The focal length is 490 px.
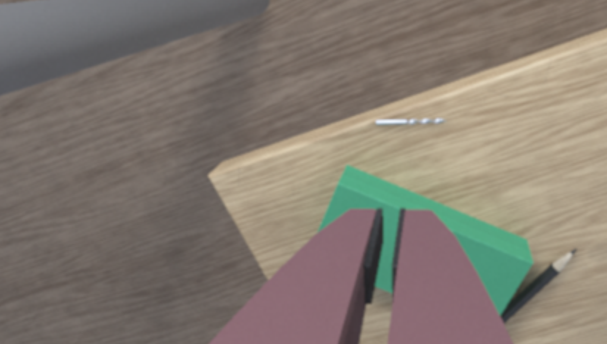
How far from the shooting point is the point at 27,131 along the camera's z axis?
1575 mm

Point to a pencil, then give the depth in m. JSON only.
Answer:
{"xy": [535, 287], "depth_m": 0.351}

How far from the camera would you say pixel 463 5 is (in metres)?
1.08

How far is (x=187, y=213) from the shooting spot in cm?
155.6

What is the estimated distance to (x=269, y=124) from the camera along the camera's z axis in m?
1.36

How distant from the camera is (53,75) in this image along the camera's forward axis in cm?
64.3

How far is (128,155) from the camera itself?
1.52 metres

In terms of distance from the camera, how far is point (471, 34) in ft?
3.63

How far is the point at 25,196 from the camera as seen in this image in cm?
167.6
